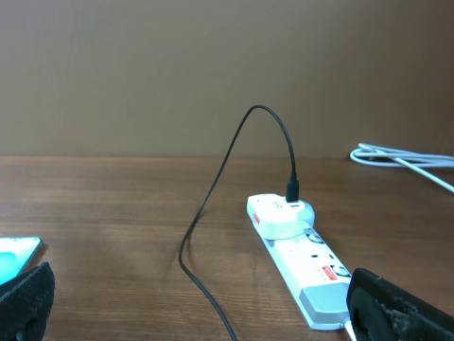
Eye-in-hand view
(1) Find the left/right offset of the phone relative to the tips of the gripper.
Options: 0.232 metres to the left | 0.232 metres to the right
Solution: 0.232 metres to the left
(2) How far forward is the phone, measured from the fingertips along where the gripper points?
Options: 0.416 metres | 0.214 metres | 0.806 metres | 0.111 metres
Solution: 0.214 metres
